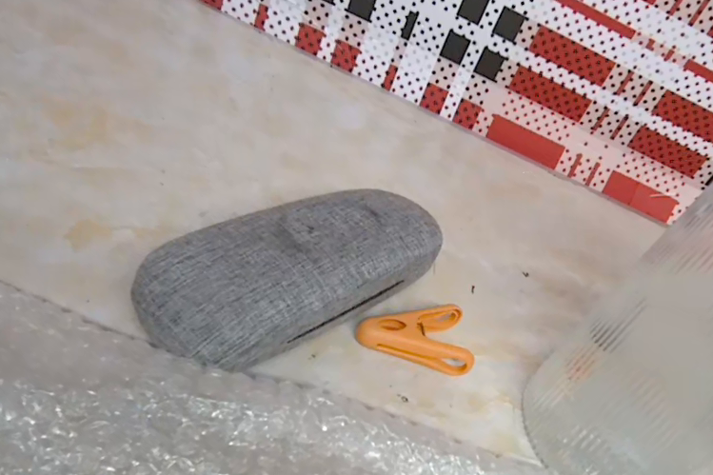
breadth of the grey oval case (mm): 59
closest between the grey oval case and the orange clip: grey oval case
